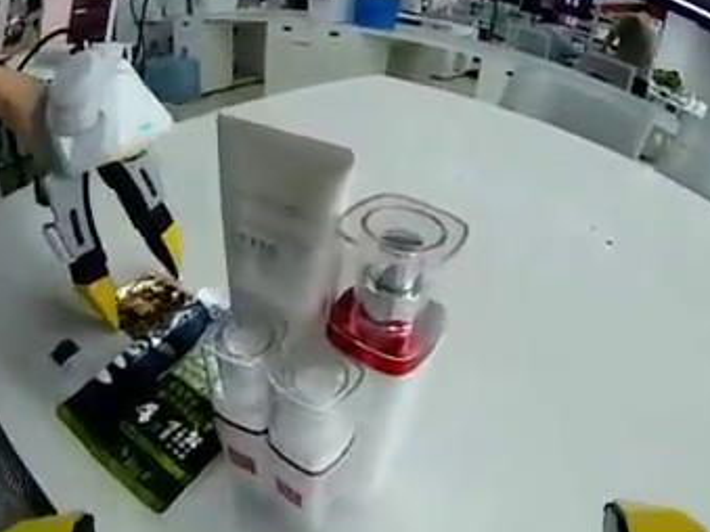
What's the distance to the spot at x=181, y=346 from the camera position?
~29.7 cm

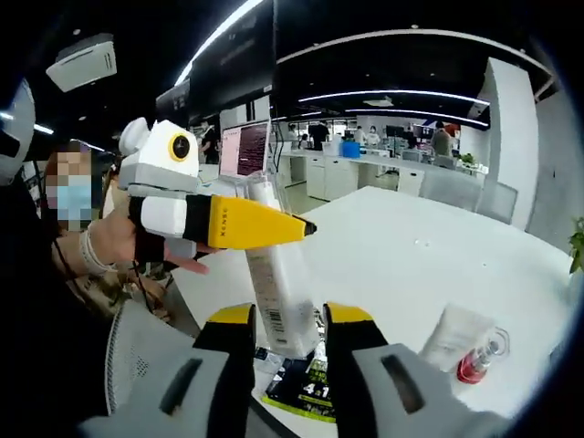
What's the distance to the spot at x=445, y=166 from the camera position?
~260.9 cm

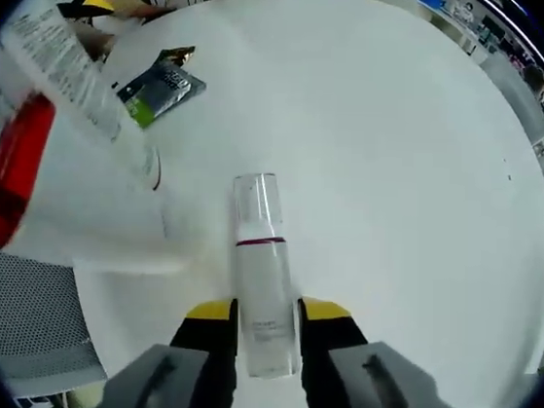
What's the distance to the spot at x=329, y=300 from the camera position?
~12.2 cm

